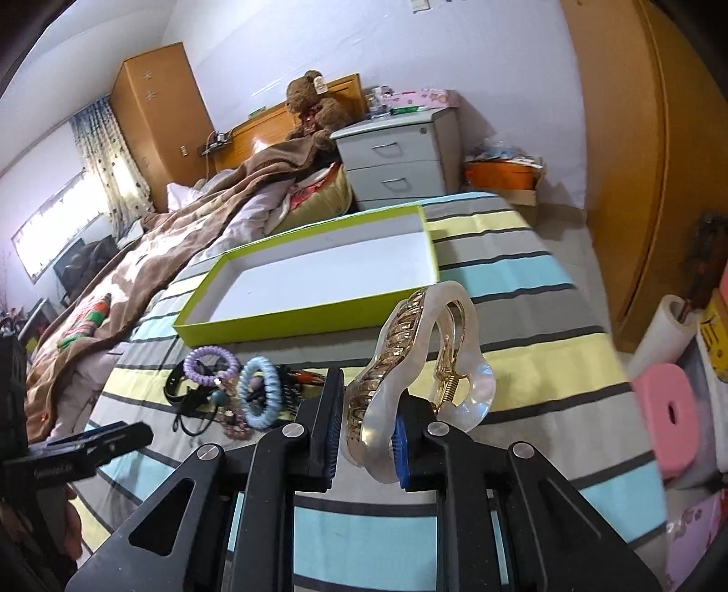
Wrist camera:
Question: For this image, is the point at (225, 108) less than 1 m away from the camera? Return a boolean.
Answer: False

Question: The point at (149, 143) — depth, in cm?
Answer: Approx. 146.6 cm

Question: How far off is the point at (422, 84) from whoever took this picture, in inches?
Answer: Approx. 39.8 in

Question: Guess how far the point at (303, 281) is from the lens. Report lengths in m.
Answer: Approx. 0.306 m

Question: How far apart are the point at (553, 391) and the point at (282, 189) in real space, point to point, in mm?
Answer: Approx. 1040 mm

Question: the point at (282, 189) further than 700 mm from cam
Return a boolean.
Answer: True

